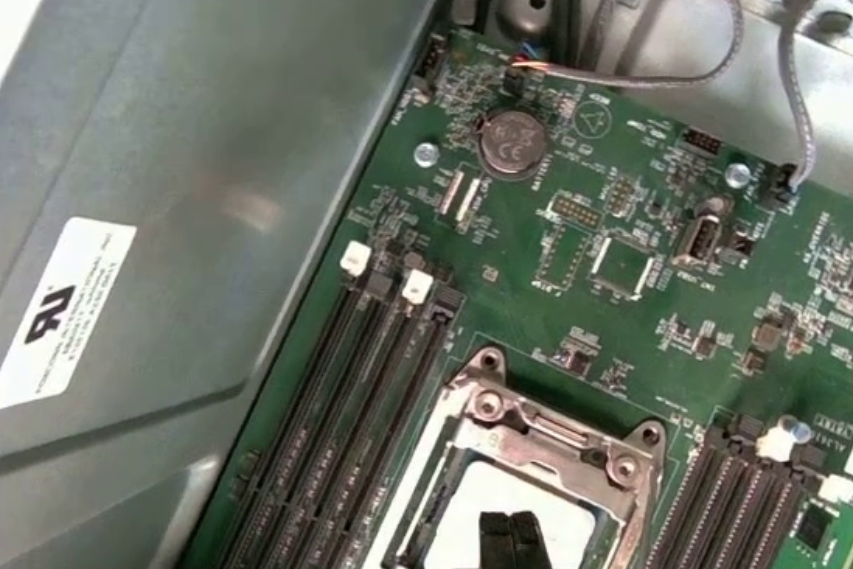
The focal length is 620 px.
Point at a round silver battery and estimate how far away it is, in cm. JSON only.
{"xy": [513, 136], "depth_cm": 19.5}
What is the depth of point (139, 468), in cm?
14.0
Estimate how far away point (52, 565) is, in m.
0.131
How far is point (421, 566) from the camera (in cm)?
18.6
